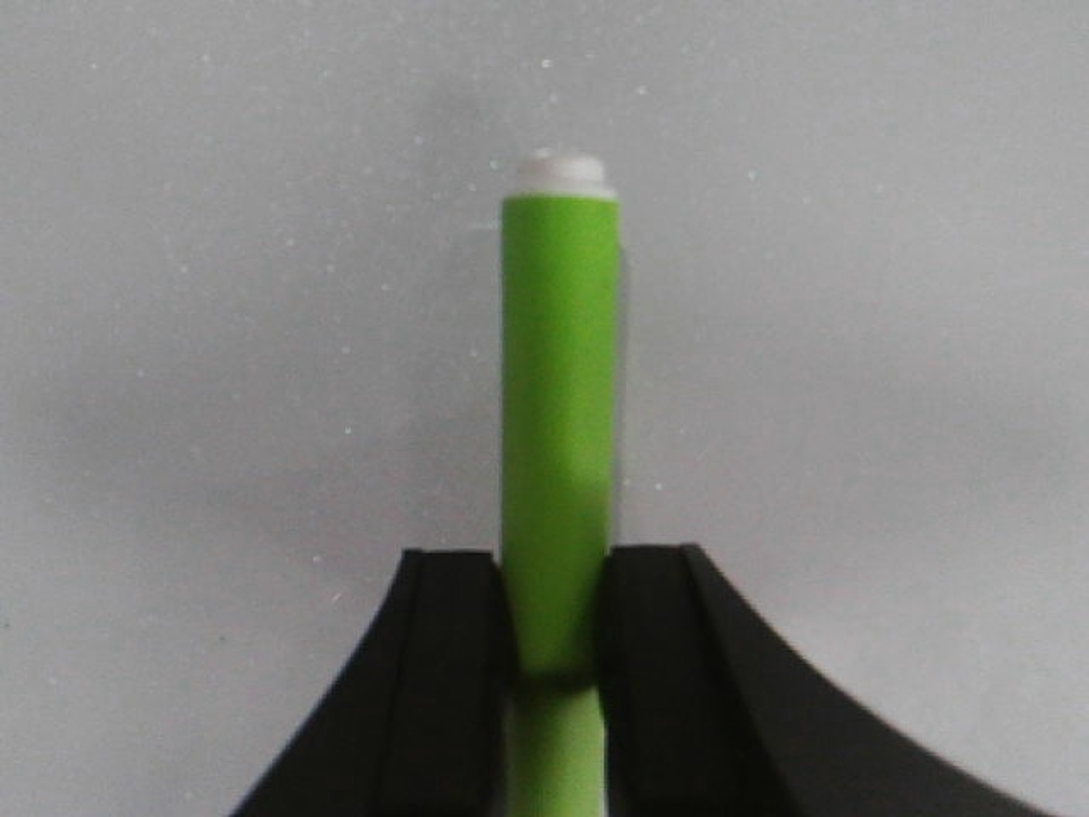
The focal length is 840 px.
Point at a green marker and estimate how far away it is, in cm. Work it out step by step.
Pixel: (562, 217)
Opposite edges: (502, 485), (610, 485)
Apparent size = 610 - 502 = 108 px
Real size ≈ 1.3 cm
Depth = focal length · real size / apparent size = 840 · 1.3 / 108 = 10.1 cm
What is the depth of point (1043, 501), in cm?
12.0
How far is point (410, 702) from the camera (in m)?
0.081
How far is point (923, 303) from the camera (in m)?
0.117
